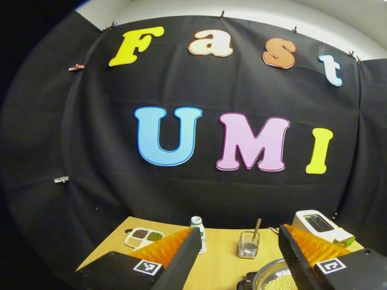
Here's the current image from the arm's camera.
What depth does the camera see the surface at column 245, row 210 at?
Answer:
Its depth is about 76.3 cm.
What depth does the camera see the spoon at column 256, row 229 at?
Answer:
Its depth is about 49.8 cm.
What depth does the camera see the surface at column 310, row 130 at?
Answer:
Its depth is about 70.9 cm.
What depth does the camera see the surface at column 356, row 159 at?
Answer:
Its depth is about 65.5 cm.
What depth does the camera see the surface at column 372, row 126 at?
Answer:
Its depth is about 56.5 cm.
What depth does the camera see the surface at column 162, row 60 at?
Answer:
Its depth is about 77.2 cm.
